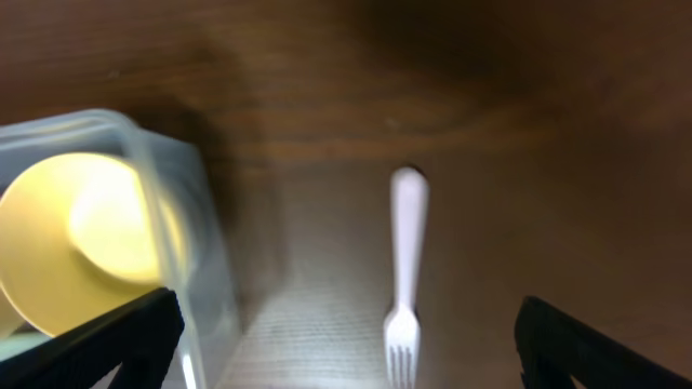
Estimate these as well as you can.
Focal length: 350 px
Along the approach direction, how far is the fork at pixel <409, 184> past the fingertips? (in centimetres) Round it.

17

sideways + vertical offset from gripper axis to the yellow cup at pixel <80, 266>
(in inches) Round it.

left by 8 and down by 3

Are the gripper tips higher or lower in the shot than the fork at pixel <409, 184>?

Lower

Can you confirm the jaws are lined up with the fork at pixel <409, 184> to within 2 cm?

No

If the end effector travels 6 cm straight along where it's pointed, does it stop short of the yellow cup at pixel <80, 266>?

Yes

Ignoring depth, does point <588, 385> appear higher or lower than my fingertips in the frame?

Lower

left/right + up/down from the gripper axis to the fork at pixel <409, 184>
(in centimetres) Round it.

right by 5 and down by 3

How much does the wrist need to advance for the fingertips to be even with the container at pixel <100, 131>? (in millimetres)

103

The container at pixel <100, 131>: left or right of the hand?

left

